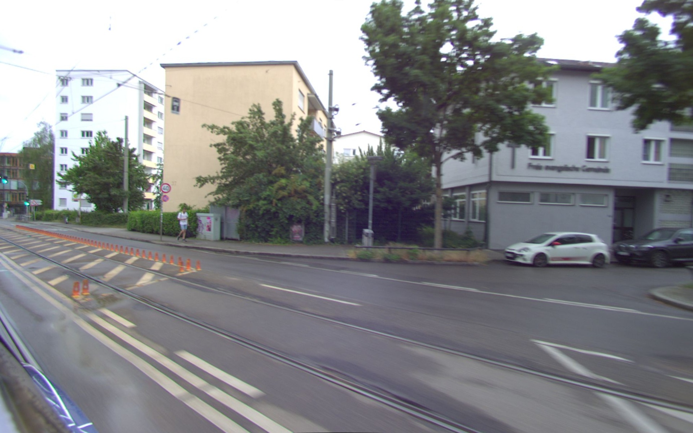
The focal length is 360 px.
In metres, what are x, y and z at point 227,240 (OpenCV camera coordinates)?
(-6.66, 1.45, 21.06)

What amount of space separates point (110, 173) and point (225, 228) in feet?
93.6

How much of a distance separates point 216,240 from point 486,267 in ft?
49.1

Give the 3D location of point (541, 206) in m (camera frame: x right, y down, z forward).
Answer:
(11.05, -0.47, 19.83)

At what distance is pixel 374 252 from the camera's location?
1507 cm

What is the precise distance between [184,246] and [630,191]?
25825 millimetres

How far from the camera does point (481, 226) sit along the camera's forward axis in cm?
2085

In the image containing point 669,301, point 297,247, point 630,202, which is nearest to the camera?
point 669,301

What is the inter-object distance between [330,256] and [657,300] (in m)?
10.5

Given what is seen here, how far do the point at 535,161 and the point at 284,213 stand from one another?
13.8 metres

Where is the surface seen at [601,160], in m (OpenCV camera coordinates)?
(14.32, -2.95, 19.80)

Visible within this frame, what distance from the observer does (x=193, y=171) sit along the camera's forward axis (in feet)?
89.6

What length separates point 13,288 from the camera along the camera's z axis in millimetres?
7297

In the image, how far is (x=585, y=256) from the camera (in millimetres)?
14796

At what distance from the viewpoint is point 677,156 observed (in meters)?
20.5

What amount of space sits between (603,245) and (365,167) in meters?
11.4

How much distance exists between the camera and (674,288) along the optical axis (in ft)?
34.6

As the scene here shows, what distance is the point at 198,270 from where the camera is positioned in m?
10.5

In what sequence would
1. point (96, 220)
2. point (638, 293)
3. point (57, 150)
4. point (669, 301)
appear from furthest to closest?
1. point (57, 150)
2. point (96, 220)
3. point (638, 293)
4. point (669, 301)

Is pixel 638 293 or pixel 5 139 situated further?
pixel 5 139

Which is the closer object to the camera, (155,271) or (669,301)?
(669,301)

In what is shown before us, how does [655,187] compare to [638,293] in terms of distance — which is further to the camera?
[655,187]

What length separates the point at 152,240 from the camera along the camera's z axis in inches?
829
